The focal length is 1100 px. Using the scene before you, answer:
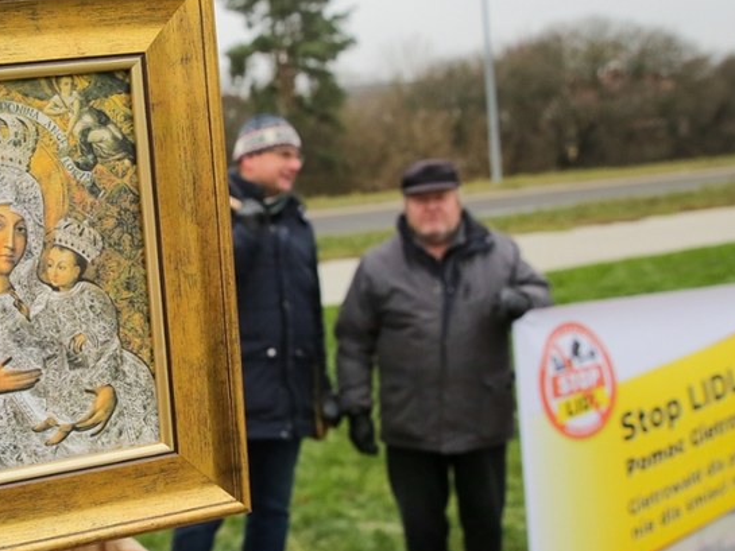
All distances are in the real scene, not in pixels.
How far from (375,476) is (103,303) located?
4.84 meters

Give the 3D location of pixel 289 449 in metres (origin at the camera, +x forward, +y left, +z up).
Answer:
(4.08, 0.29, -0.65)

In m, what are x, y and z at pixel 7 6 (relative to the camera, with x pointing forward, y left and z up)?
(1.21, 0.40, 0.30)

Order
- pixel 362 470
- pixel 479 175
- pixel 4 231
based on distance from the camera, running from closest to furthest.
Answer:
pixel 4 231
pixel 362 470
pixel 479 175

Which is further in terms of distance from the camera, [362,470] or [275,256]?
[362,470]

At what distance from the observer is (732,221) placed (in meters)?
17.4

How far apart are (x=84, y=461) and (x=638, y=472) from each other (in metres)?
2.77

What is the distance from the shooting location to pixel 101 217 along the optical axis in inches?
50.7

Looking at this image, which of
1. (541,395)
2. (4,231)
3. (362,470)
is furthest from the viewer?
(362,470)

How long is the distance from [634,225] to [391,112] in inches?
667

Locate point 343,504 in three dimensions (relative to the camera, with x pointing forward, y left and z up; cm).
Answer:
(562, 13, -118)

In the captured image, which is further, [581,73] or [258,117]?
[581,73]

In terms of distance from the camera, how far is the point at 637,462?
3715mm

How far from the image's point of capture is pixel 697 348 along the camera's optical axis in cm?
390

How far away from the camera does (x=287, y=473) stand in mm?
4112

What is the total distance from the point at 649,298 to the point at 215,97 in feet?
8.79

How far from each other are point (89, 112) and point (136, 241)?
16 cm

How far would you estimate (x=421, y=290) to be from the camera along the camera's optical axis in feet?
12.9

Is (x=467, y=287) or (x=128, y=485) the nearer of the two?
(x=128, y=485)

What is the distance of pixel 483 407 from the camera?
3.91m

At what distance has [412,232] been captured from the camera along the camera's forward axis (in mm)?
3978

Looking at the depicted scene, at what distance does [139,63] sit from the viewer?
4.19 ft

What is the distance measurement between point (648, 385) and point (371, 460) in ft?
9.16
